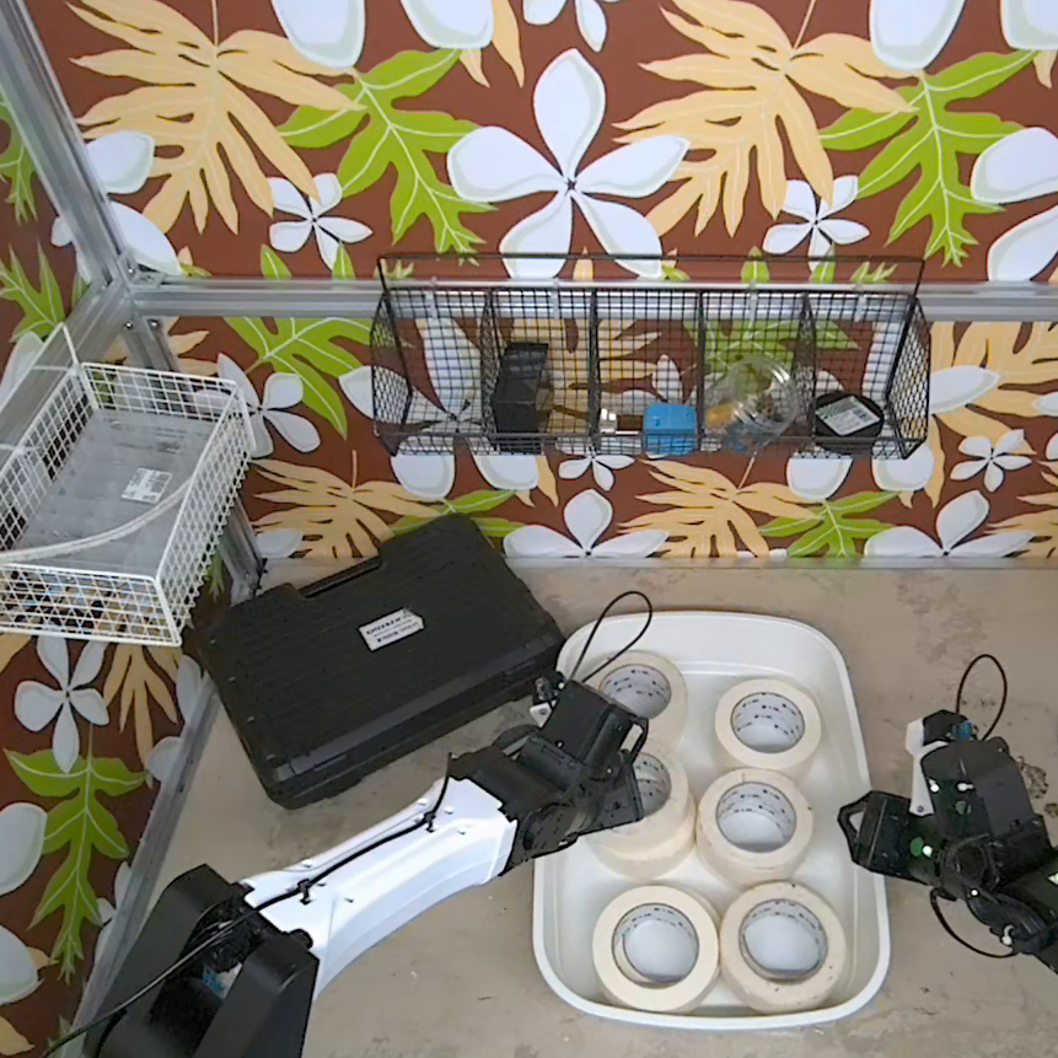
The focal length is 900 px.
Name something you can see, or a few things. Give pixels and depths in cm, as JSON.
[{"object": "white plastic storage tray", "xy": [746, 890], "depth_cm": 86.8}, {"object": "black plastic tool case", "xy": [356, 665], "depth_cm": 105.1}, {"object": "blue box in basket", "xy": [671, 427], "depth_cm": 96.9}]
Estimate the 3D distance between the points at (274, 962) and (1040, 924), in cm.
46.8
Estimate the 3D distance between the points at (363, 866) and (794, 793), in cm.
52.1
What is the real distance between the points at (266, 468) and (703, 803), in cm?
71.2
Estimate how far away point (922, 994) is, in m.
0.870
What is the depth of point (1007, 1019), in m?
0.855
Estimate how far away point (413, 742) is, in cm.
100.8
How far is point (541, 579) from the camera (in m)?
1.228
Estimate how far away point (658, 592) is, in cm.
121.0
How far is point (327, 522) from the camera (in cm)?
123.7
